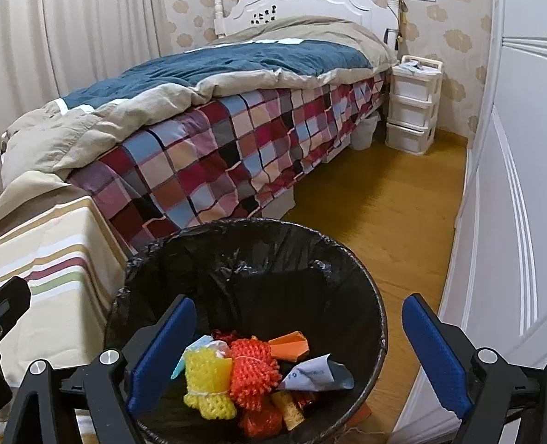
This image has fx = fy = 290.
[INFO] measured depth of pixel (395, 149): 161.8 cm.
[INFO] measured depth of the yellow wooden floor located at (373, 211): 119.9 cm.
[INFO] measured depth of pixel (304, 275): 31.5 cm.
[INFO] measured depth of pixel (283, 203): 119.3 cm.
